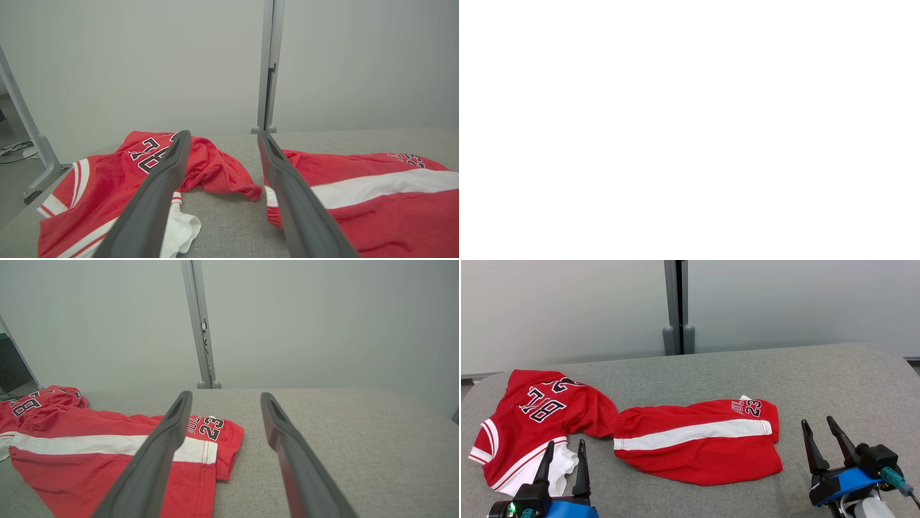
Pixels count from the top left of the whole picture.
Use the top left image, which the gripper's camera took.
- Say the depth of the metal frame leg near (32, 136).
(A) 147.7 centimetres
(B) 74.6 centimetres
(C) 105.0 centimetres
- B
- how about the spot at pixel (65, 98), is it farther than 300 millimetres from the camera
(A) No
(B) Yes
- B
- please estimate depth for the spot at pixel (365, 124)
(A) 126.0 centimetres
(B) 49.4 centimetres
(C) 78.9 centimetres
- C
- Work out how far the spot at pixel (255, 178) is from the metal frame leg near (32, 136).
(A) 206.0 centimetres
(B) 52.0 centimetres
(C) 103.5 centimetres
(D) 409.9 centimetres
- C
